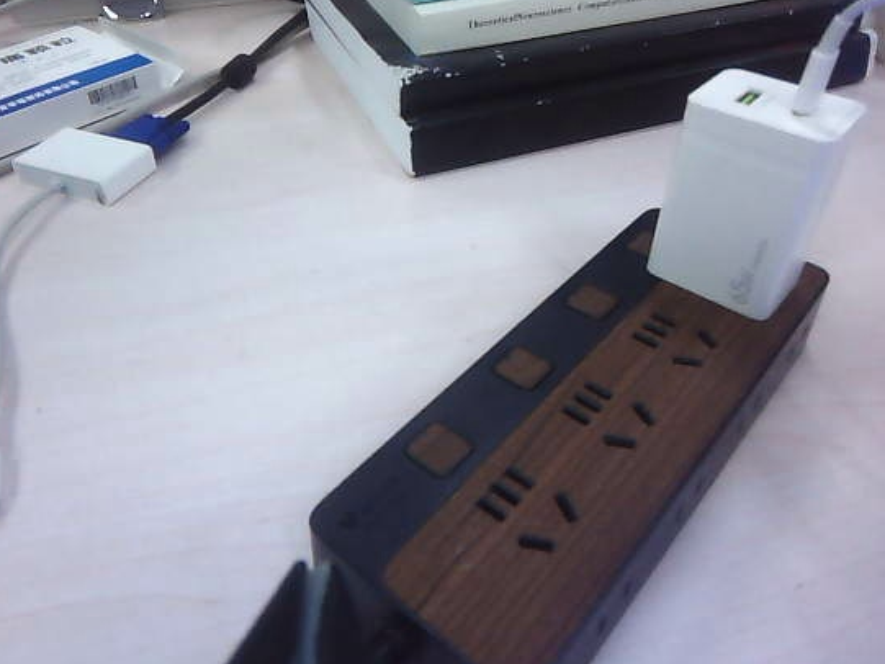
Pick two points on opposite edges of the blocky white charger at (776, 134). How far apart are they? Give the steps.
Physical size: about 4.7 cm
Edges: (689, 99), (842, 161)
Apparent size = sqrt((842 - 689)^2 + (161 - 99)^2) = 165 px
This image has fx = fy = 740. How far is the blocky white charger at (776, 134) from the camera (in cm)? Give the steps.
Depth = focal length * physical size / apparent size = 740 * 4.7 / 165 = 21.1 cm
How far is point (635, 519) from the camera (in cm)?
19.3
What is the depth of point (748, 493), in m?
0.234
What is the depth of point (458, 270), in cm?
32.5
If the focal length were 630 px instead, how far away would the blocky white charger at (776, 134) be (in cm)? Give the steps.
Depth = focal length * physical size / apparent size = 630 * 4.7 / 165 = 17.9 cm
